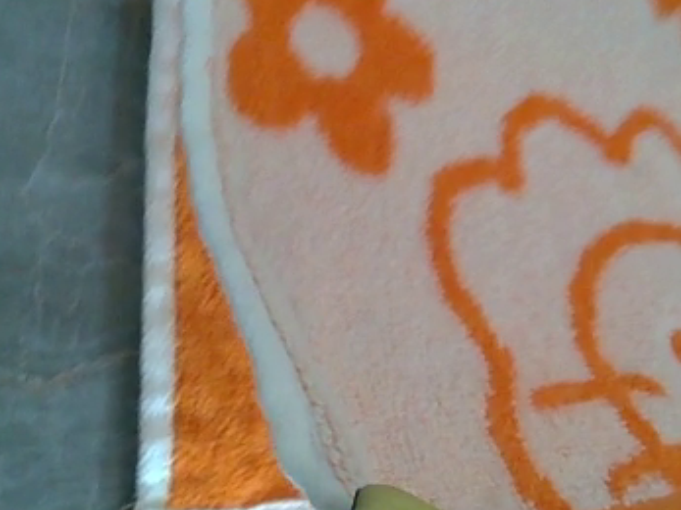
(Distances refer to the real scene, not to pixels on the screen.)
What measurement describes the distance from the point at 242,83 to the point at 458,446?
9.2cm

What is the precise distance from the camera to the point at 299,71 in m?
0.156

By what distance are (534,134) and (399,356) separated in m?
0.065

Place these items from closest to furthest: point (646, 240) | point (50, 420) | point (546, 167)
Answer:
1. point (50, 420)
2. point (546, 167)
3. point (646, 240)

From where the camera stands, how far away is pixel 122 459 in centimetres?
15.4

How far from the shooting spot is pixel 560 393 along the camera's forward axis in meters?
0.193

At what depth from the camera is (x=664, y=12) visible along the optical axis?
0.699 ft

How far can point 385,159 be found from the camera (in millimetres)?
167

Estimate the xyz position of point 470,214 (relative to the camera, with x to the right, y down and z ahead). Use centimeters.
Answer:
(3.0, -0.9, 17.9)

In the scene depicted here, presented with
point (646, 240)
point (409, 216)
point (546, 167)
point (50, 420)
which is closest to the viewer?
point (50, 420)

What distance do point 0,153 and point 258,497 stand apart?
0.291 ft

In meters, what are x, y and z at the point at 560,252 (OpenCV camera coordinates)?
(0.056, -0.001, 0.196)

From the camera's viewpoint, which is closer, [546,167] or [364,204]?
[364,204]

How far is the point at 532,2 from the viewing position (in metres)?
0.187

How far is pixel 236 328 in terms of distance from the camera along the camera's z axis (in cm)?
15.9

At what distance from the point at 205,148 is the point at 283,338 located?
0.041 m

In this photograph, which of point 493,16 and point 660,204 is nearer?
point 493,16

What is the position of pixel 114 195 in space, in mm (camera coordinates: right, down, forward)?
(-43, -11, 146)

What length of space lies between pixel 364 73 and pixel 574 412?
0.099 meters

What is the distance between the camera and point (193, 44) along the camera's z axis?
0.147 meters

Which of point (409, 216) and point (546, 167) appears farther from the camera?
point (546, 167)

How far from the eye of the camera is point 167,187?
0.150 metres

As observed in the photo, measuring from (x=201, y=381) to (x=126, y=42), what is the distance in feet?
0.224
